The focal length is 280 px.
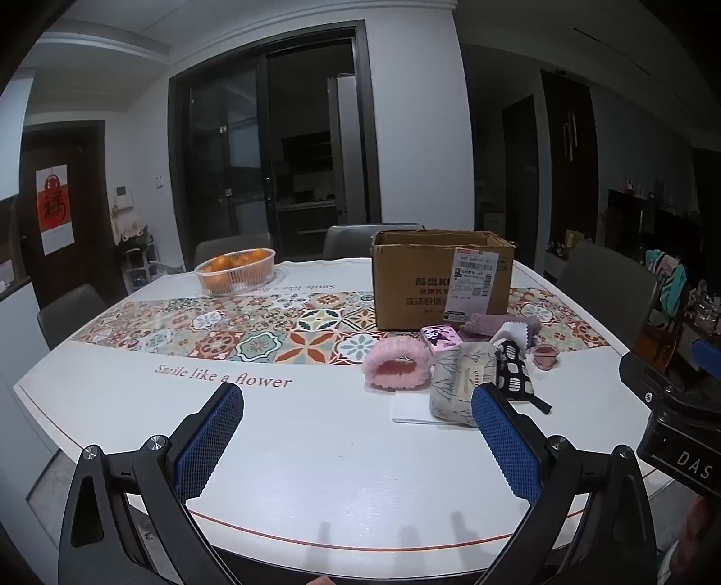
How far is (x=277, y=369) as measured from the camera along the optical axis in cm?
39.7

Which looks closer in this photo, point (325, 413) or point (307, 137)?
point (325, 413)

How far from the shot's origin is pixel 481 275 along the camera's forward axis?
0.407 metres

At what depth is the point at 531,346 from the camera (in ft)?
1.277

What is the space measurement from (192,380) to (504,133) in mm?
4097

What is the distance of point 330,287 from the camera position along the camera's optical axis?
69.5 centimetres

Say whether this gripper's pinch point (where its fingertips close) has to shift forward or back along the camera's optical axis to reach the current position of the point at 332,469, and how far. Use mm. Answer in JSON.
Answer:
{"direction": "forward", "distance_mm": 109}

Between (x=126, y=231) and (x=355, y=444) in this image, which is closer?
(x=355, y=444)

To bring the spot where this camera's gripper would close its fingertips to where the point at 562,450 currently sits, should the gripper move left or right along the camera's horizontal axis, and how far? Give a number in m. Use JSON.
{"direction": "right", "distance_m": 0.061}

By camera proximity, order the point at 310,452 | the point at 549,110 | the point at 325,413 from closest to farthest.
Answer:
the point at 310,452, the point at 325,413, the point at 549,110

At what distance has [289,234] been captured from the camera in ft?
11.955

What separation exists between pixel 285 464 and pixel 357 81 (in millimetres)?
1862

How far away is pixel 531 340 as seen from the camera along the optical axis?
0.404m

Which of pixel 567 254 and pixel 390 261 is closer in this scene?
pixel 390 261

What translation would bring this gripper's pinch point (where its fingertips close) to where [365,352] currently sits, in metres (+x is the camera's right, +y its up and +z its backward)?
(0.014, -0.037, -0.296)

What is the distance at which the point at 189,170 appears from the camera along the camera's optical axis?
1.687 metres

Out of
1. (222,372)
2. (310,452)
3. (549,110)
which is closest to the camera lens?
(310,452)

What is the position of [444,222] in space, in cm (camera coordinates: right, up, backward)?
(53.8, 51.4, -160.2)

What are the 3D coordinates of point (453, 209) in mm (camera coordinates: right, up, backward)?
(590, 597, -1560)

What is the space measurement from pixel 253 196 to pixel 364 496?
6.438 ft

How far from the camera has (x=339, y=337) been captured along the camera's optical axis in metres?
0.473

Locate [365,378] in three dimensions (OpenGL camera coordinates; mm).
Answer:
(10, -92, -345)

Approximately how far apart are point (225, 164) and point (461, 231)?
1.858 meters

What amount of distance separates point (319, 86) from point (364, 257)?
3.090m

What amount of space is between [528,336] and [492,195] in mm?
3779

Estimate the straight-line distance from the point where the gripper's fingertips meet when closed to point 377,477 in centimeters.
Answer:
16.3

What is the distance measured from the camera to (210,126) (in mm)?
1533
